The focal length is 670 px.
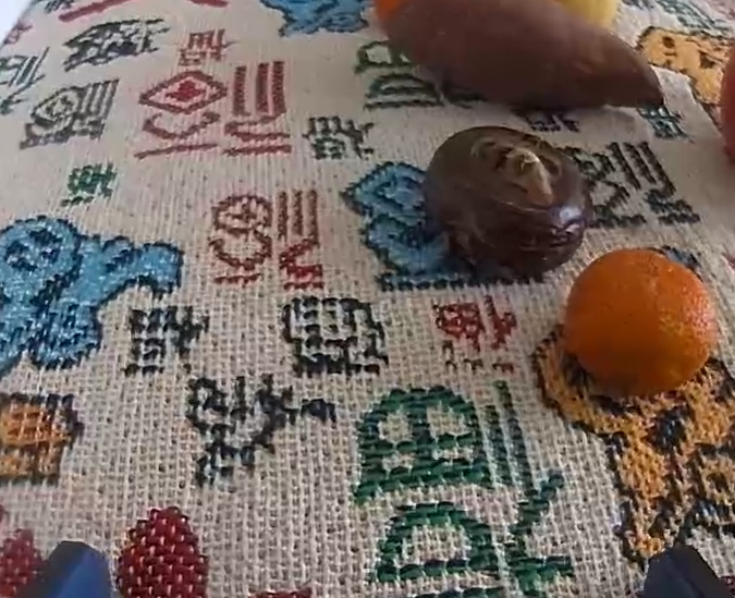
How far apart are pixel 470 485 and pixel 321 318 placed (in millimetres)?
51

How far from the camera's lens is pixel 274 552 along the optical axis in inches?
4.46

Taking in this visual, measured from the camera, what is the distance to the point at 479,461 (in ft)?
0.415

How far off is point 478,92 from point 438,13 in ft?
0.094

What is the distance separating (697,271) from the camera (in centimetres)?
16.1

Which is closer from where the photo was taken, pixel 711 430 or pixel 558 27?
pixel 711 430

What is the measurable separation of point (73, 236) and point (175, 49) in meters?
0.113

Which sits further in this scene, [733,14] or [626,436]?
[733,14]

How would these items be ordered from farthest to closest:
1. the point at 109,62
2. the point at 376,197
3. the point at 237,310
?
the point at 109,62
the point at 376,197
the point at 237,310

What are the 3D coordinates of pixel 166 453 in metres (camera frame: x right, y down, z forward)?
(-0.040, 0.030, 0.128)

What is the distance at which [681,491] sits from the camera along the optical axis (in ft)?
0.395

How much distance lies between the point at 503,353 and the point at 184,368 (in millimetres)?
70

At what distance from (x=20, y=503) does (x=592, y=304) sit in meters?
0.123

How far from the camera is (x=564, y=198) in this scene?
0.151 metres

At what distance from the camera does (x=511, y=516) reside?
118 millimetres

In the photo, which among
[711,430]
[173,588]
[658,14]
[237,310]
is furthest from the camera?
[658,14]

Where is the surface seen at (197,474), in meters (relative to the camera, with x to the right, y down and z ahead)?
(-0.033, 0.034, 0.125)

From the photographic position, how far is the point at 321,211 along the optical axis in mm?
178

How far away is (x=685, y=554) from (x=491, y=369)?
0.058 m

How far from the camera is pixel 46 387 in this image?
5.47 inches

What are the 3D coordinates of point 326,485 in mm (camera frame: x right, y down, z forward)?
(-8, 35, 123)

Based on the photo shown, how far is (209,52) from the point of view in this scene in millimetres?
247

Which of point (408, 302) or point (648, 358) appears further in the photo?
point (408, 302)
